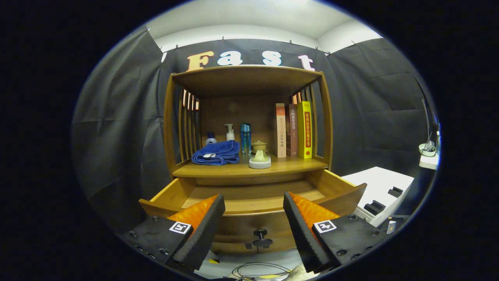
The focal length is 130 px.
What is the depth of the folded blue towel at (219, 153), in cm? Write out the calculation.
True size ≈ 18.7 cm
Edges: (192, 156), (239, 151)
Size in the image = √((239 − 192)² + (156 − 151)²) = 47 px
Depth = focal length × true size / size in the image = 130 × 18.7 / 47 = 51.7 cm
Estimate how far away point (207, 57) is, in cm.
86.4
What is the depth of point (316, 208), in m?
0.096
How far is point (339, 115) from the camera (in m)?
1.028
